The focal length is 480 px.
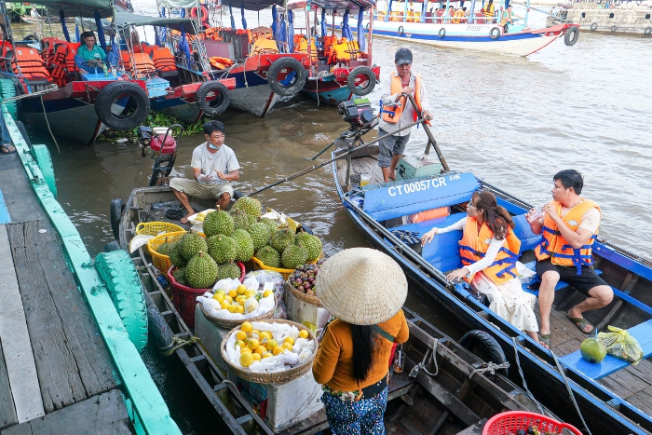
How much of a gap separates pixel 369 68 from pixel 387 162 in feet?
18.5

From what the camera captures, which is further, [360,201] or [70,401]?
[360,201]

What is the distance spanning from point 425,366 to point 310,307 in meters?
0.97

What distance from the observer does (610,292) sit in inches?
168

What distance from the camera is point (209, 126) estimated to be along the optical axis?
221 inches

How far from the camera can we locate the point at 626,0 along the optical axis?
3531 cm

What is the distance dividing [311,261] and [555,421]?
7.65ft

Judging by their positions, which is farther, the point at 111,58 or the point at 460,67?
the point at 460,67

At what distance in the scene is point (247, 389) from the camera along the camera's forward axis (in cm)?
330

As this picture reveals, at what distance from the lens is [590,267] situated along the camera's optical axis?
4.38 metres

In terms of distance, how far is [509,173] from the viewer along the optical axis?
964 cm

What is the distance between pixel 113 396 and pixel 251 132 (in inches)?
379

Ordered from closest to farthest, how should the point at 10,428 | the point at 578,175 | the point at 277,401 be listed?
1. the point at 10,428
2. the point at 277,401
3. the point at 578,175

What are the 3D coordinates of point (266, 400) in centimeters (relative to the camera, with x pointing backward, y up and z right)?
(-308, -117, -38)

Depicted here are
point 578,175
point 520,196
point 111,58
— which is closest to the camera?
point 578,175

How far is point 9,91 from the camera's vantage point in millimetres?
7340

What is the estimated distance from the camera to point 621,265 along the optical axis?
4738mm

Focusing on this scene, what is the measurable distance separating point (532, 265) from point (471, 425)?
2352 millimetres

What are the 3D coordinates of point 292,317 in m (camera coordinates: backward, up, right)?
(-3.76, -0.78, -0.26)

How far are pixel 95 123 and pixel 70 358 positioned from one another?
806 cm

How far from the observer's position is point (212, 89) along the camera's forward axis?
973 cm

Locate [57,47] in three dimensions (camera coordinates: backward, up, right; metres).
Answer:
(-10.54, 3.75, -5.92)

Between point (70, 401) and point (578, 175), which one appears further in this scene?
point (578, 175)
